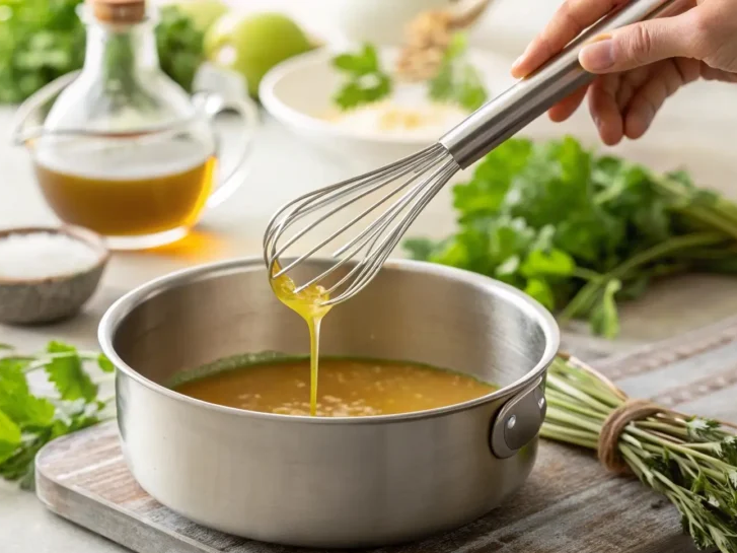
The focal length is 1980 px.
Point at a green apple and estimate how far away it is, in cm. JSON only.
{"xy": [253, 44], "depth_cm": 130.2}
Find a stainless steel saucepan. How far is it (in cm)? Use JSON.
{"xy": [329, 452], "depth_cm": 76.2}
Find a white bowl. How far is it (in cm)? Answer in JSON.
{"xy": [314, 93], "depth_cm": 122.9}
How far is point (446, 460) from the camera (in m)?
0.775
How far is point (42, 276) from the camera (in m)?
0.976
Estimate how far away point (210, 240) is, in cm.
110.4
